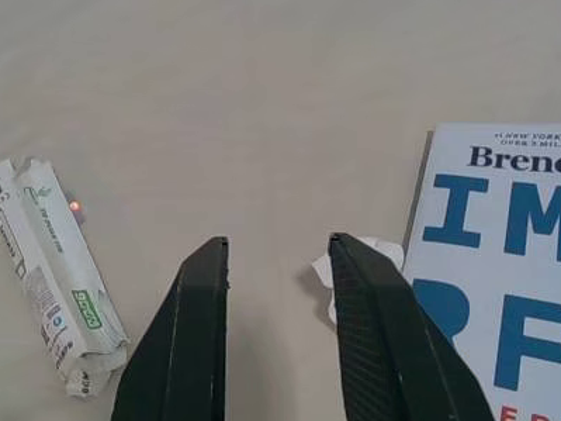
Is the surface at 362,48 located more distant from the camera compared to the white book at 539,303?
A: No
B: Yes
B

Determine whether the surface at 317,95 or the surface at 166,420 is closer to the camera.
A: the surface at 317,95
B: the surface at 166,420
B

Hey, which is nearer the camera, the surface at 347,9 or the surface at 346,269?
A: the surface at 347,9
B: the surface at 346,269
B

How far is the surface at 418,340 from where the picture was taken?
A: 7.9 centimeters
B: 15.0 centimeters
A

